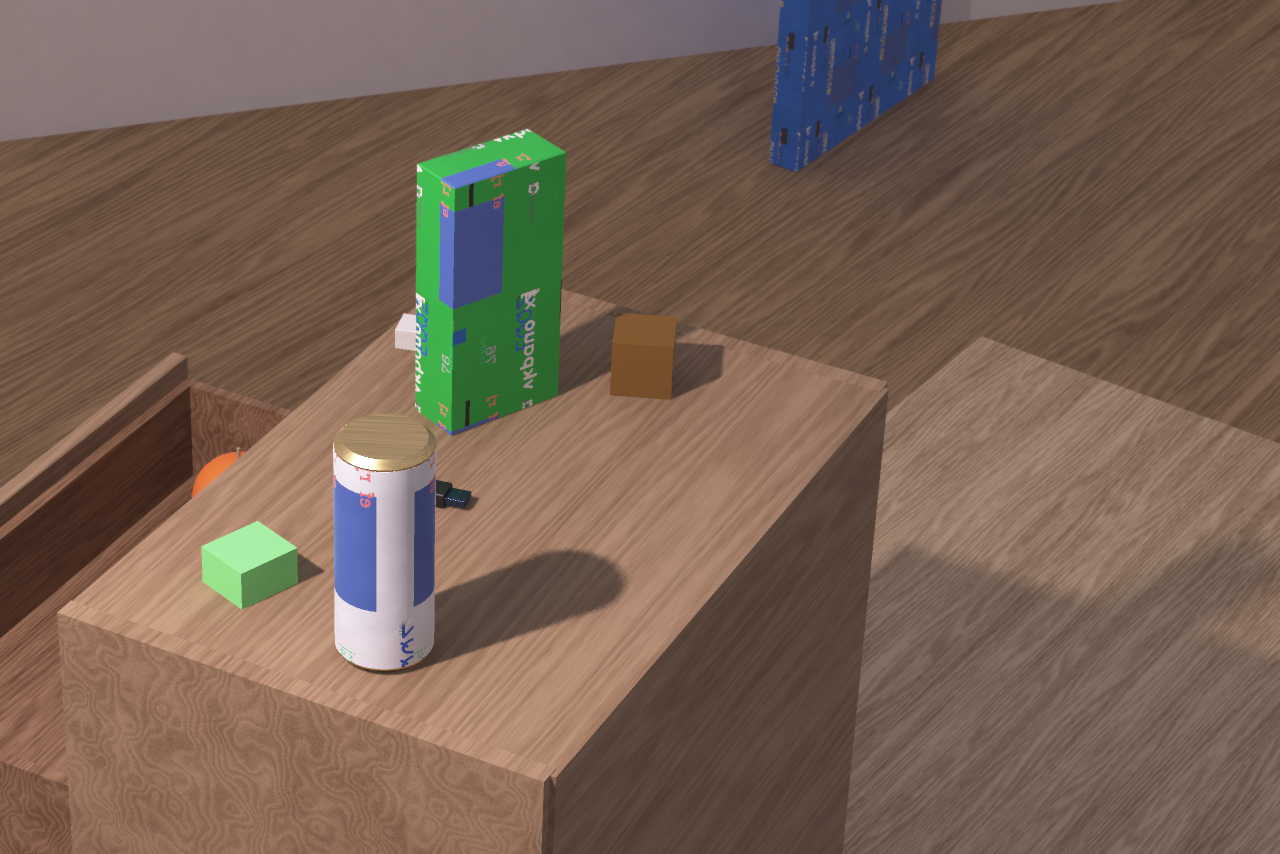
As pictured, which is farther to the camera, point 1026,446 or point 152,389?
point 1026,446

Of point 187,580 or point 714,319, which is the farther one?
point 714,319

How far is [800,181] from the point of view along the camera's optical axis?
195.38 inches

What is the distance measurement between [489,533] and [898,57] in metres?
3.451

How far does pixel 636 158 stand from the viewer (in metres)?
5.005

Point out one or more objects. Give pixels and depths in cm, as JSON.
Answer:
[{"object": "cube", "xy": [643, 356], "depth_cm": 191.9}, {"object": "box", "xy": [488, 280], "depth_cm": 184.9}]

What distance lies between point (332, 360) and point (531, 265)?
2.599 m

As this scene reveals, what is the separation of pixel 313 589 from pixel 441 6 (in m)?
3.460

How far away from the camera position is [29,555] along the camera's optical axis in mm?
2059

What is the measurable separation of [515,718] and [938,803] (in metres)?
0.904

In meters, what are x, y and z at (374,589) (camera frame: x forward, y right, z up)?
(1.652, -0.138, -0.085)

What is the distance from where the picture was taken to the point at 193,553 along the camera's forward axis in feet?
5.812

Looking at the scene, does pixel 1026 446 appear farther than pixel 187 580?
Yes

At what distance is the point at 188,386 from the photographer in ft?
7.185

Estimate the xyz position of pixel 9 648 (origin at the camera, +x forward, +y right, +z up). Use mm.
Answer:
(2046, -406, -143)

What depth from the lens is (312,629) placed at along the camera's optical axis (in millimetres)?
1715

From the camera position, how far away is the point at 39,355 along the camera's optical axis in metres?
4.416

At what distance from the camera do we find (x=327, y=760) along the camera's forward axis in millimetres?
1676
